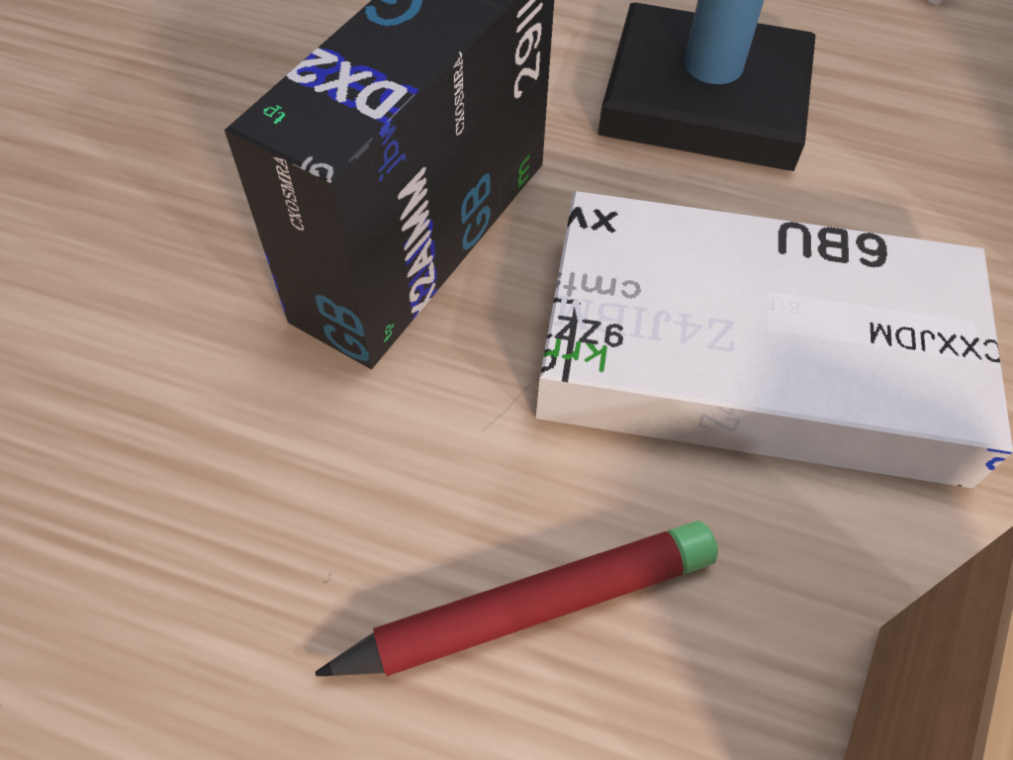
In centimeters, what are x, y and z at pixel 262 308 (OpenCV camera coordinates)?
(-6.6, -1.9, 24.2)

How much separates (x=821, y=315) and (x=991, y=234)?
0.270 feet

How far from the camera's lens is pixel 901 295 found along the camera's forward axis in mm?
221

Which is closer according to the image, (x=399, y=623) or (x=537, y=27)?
(x=399, y=623)

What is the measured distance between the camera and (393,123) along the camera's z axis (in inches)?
7.18

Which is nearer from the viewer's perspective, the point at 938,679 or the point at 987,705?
the point at 987,705

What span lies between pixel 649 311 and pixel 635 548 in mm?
58

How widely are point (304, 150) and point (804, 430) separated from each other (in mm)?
128

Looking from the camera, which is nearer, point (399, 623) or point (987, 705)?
point (987, 705)

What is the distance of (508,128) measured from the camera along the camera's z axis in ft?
0.771

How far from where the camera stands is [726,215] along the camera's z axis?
0.234 m

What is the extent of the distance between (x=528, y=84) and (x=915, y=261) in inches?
4.31

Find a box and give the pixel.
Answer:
(777,340)

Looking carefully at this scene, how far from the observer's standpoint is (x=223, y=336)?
0.236 meters

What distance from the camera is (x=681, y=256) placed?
0.227 m

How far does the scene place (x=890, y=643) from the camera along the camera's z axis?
0.608ft

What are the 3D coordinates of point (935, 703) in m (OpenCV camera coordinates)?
(0.071, 0.054, 0.148)

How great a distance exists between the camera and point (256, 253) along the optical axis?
9.90 inches
